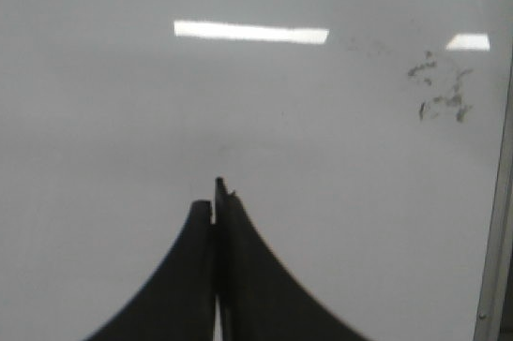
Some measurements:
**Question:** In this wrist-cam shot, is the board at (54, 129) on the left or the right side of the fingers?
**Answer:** Left.

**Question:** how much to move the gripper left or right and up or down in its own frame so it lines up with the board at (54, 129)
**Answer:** Left 12.5 cm, down 7.3 cm.

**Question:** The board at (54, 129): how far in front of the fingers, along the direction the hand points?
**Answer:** 23.9 cm.

